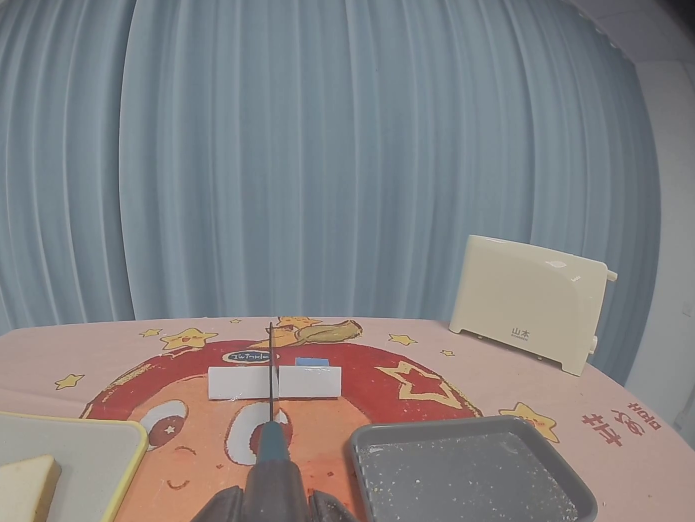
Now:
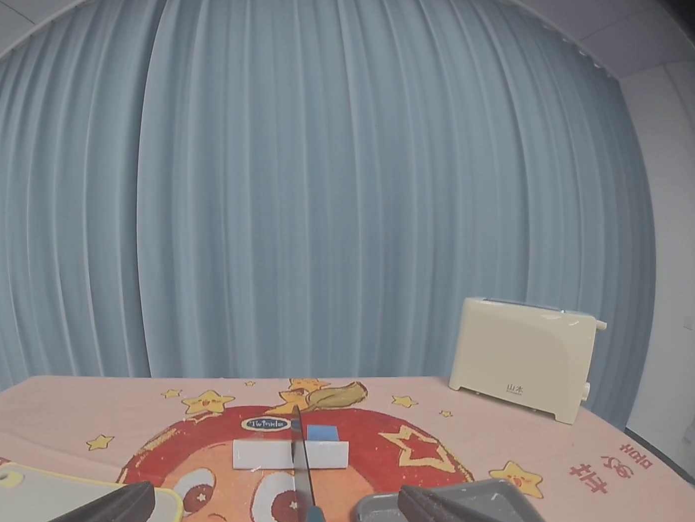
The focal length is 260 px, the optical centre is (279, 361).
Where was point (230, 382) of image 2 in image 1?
[214, 321]
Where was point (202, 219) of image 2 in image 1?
[189, 160]
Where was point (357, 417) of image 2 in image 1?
[350, 351]
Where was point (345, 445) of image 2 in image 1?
[337, 374]
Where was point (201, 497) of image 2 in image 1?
[169, 430]
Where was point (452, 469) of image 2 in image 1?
[458, 405]
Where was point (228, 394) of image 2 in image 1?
[211, 330]
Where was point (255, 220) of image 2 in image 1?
[245, 160]
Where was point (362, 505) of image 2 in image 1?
[358, 436]
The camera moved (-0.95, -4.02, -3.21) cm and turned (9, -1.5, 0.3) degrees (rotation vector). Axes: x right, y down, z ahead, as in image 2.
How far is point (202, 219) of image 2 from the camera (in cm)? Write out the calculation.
Match in image 1: (189, 160)
Lens distortion: too large to triangulate
Depth by eye ≈ 85.8 cm
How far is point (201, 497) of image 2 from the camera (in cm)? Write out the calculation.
Match in image 1: (169, 430)
Lens distortion: too large to triangulate
Depth by eye ≈ 21.4 cm
